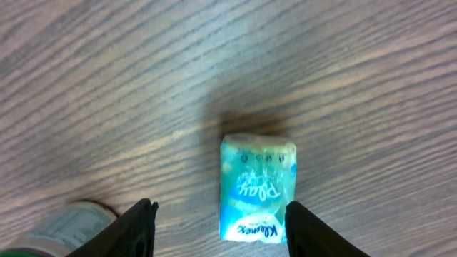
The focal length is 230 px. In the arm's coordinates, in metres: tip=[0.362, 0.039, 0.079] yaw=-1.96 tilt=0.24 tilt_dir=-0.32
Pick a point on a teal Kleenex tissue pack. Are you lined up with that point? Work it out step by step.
Teal Kleenex tissue pack: at (258, 190)
Going straight down, the gripper lands at: (227, 167)
Error right in the image ≈ 0.018 m
Error up in the image ≈ -0.013 m
Image right, in the arm's axes = (cos(yaw), sin(yaw)) = (cos(-1.96), sin(-1.96)) = (-0.379, -0.925)
Image up, in the arm's axes = (-sin(yaw), cos(yaw)) = (0.925, -0.379)
Move = error right × image right + error up × image up = 0.018 × (-0.379, -0.925) + (-0.013) × (0.925, -0.379) = (-0.019, -0.012) m
New position = tip + move = (0.362, 0.039) + (-0.019, -0.012) = (0.343, 0.027) m
Length of the move = √((-0.019)² + (-0.012)²) = 0.022 m
Lined up (within 0.02 m)? 0.022 ≥ 0.02, so no
